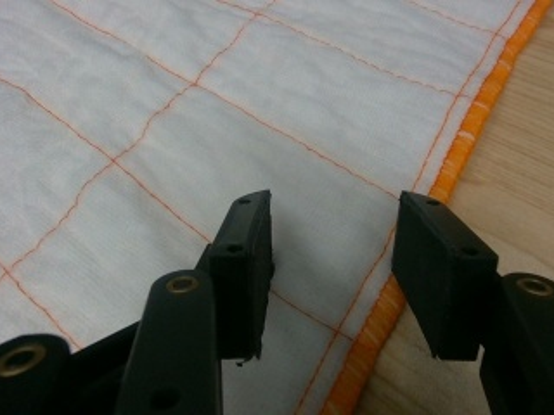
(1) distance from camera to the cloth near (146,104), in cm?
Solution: That's 14.1 cm.
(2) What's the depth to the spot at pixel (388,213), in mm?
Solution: I'd say 117 mm.
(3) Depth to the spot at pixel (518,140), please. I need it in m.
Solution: The camera is 0.127 m from the spot at pixel (518,140).
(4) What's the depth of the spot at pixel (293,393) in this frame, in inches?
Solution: Roughly 3.8 in from the viewpoint.
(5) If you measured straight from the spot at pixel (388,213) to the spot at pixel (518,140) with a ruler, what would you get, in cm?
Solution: I'd say 5.6 cm.
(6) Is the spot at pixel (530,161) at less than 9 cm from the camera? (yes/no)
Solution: no
